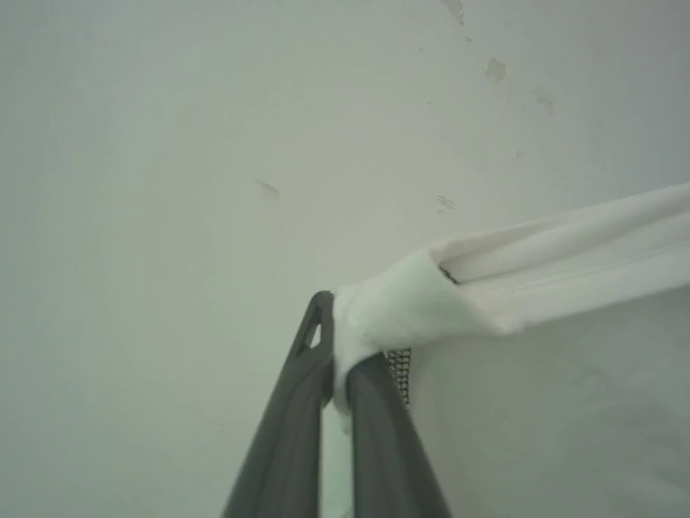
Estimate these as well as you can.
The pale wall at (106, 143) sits 31 cm from the camera.
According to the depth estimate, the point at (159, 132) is 31 cm from the camera.
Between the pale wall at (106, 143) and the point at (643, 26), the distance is 54 cm.
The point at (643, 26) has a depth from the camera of 34 cm.
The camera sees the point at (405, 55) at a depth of 31 cm.
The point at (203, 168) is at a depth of 32 cm.
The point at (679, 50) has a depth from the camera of 34 cm.
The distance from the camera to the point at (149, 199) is 32 cm.
